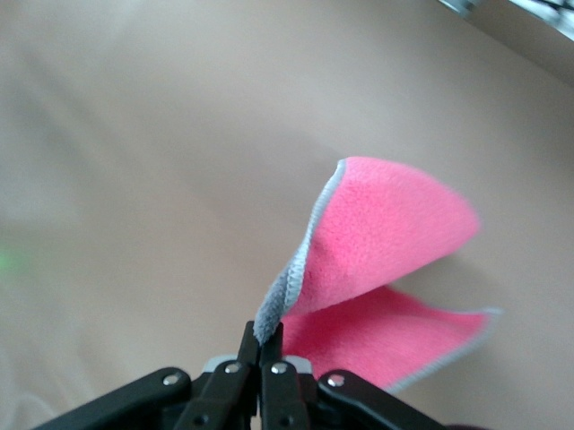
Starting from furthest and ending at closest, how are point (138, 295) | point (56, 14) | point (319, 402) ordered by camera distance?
point (56, 14), point (138, 295), point (319, 402)

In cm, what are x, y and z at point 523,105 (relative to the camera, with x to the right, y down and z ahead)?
(28.5, -13.6, 41.9)

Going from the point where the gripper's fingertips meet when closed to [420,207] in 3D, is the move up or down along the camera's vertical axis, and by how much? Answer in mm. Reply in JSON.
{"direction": "up", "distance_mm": 67}

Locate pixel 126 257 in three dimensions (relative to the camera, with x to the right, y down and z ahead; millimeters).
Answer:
(-288, 73, 610)

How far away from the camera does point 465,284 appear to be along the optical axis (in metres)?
0.434

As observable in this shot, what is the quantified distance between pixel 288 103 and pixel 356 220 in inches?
12.62

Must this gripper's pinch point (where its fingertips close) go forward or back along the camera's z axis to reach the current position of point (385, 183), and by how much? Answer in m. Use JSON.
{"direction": "forward", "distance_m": 0.114}

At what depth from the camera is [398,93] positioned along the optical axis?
1.533 ft

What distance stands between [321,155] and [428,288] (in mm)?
231

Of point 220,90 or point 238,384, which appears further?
point 220,90

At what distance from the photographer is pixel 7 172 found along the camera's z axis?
2.354ft

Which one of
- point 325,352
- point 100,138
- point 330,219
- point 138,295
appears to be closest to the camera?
point 325,352

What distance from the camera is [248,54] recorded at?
543 mm

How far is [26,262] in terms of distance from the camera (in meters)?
0.691

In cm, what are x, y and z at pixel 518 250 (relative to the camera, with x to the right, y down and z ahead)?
(27.7, 4.1, 41.5)

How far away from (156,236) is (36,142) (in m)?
0.353

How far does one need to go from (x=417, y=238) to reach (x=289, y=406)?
8.66 inches

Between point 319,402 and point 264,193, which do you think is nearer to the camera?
point 319,402

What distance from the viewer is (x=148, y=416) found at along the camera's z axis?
99 mm

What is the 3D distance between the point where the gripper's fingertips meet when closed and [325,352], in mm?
72

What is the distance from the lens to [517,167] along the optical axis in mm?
419

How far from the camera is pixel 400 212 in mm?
274

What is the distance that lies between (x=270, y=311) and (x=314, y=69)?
17.35 inches

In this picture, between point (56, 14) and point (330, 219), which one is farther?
point (56, 14)

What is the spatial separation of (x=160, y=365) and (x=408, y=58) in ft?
1.998

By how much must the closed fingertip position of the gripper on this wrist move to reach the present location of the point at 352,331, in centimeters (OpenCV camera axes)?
(5.6, 2.2, 8.4)

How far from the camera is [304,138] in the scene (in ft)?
1.671
